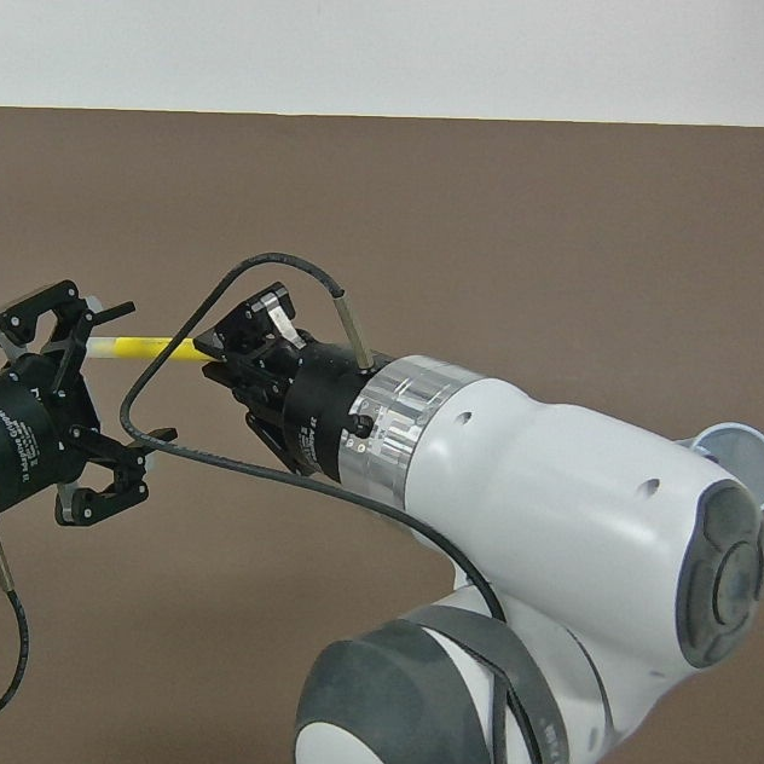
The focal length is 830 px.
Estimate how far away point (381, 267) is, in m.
0.917
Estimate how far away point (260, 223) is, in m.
0.920
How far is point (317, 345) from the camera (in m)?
0.464
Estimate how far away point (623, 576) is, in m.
0.309
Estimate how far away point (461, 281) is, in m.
0.910
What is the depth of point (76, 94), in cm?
93.2
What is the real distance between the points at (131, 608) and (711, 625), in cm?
63.8
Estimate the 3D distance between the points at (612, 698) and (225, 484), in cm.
56.2
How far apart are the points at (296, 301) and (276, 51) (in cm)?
29.5
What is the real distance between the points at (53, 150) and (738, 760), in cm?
97.5
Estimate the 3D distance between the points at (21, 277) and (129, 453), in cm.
42.7
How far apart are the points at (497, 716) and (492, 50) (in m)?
0.847
